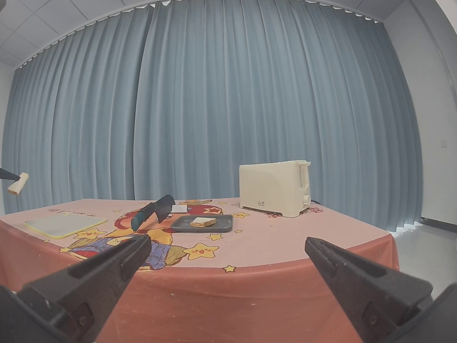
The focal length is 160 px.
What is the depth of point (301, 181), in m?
0.466
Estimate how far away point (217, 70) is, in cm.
136.4
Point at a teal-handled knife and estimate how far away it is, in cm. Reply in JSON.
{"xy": [153, 209], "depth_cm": 41.1}
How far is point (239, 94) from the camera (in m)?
1.347
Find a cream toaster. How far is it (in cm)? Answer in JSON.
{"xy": [274, 187], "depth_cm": 47.6}
